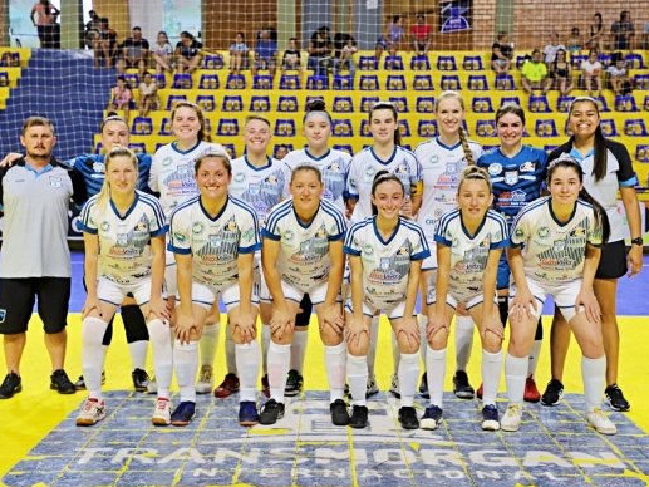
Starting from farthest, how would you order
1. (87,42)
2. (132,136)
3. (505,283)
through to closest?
(87,42) > (132,136) > (505,283)

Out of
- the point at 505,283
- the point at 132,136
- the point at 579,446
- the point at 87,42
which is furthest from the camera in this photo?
the point at 87,42

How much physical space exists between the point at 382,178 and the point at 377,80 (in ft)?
39.5

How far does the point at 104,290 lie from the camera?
15.5ft

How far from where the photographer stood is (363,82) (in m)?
16.1

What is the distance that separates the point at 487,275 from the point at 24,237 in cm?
313

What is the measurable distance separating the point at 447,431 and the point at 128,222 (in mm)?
2307

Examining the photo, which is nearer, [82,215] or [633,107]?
[82,215]

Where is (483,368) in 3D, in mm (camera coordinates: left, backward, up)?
(-984, -4659, -771)

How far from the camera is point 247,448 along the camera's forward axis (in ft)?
13.6

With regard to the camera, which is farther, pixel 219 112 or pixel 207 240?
pixel 219 112

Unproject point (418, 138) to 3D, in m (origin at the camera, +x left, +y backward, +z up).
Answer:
(-1.84, -14.67, 2.05)

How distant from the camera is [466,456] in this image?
160 inches

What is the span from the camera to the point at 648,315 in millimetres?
8028

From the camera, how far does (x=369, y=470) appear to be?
385cm

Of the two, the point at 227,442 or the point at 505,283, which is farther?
the point at 505,283

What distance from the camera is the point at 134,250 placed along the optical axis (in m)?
4.68

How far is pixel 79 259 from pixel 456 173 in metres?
8.33

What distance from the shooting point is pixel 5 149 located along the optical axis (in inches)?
591

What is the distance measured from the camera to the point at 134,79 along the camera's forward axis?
16.3 metres

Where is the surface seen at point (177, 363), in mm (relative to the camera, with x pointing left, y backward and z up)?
(902, -4633, -736)

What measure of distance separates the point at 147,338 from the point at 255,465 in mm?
1672

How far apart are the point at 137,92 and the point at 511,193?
12062 mm
